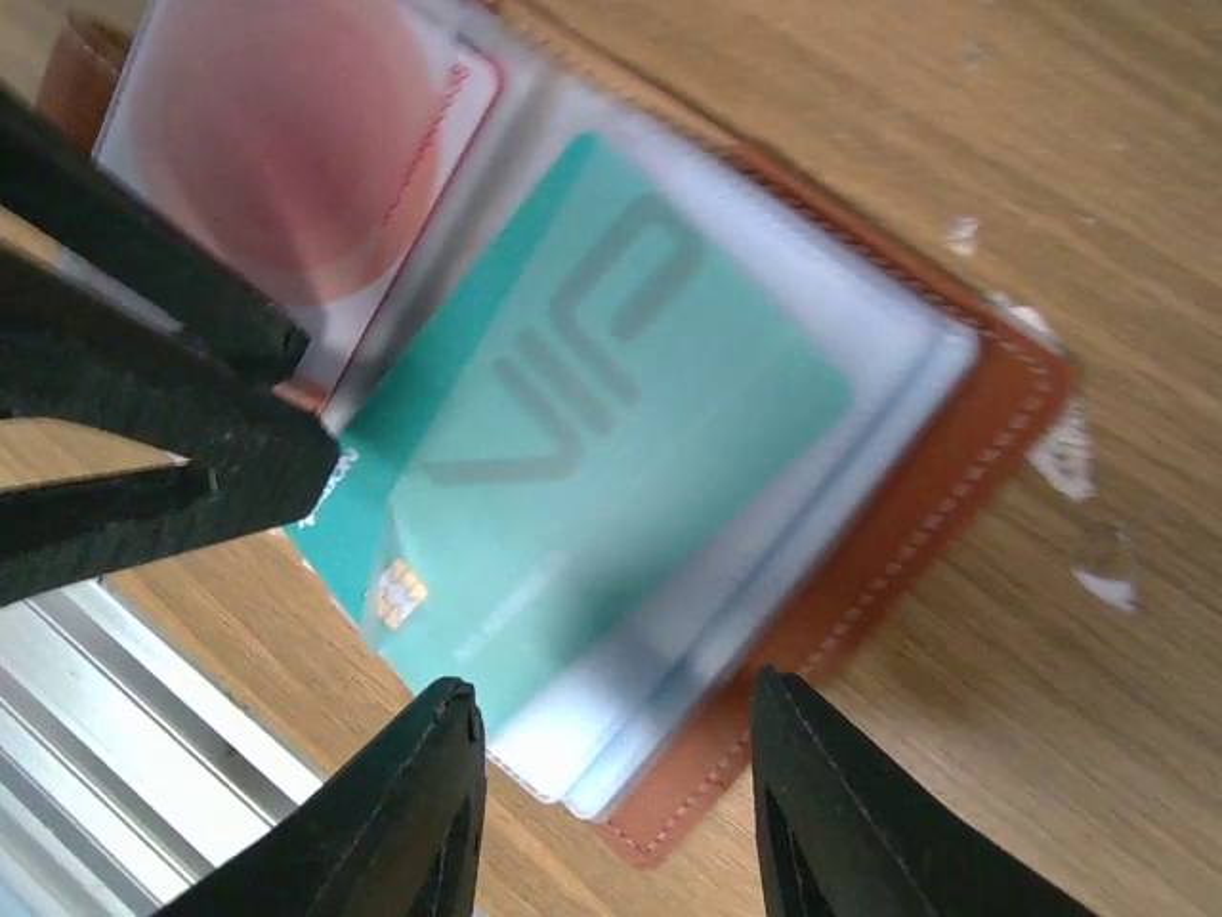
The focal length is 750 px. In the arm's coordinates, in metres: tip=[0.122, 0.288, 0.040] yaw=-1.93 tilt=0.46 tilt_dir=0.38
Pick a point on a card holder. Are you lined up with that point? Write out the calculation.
Card holder: pixel (652, 755)
Where the gripper would land: (657, 662)
Gap right in the picture ≈ -0.001 m
Gap up in the picture ≈ -0.017 m
Picture right, in the arm's axes = (cos(yaw), sin(yaw)) = (cos(-1.93), sin(-1.93)) = (-0.352, -0.936)
Picture up, in the arm's axes = (-sin(yaw), cos(yaw)) = (0.936, -0.352)
Move = gap right × picture right + gap up × picture up = -0.001 × (-0.352, -0.936) + (-0.017) × (0.936, -0.352) = (-0.016, 0.007) m
New position = tip + move = (0.122, 0.288) + (-0.016, 0.007) = (0.106, 0.295) m
Length of the move = √((-0.016)² + 0.007²) = 0.017 m
Lined up (within 0.02 m)? 0.017 < 0.02, so yes
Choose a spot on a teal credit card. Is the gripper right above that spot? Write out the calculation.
Teal credit card: pixel (608, 390)
Where the gripper would land: (657, 662)
Gap right in the picture ≈ -0.007 m
Gap up in the picture ≈ 0.041 m
Picture right, in the arm's axes = (cos(yaw), sin(yaw)) = (cos(-1.93), sin(-1.93)) = (-0.352, -0.936)
Picture up, in the arm's axes = (-sin(yaw), cos(yaw)) = (0.936, -0.352)
Move = gap right × picture right + gap up × picture up = -0.007 × (-0.352, -0.936) + 0.041 × (0.936, -0.352) = (0.041, -0.008) m
New position = tip + move = (0.122, 0.288) + (0.041, -0.008) = (0.163, 0.280) m
Length of the move = √(0.041² + (-0.008)²) = 0.042 m
Lined up (within 0.02 m)? 0.042 ≥ 0.02, so no
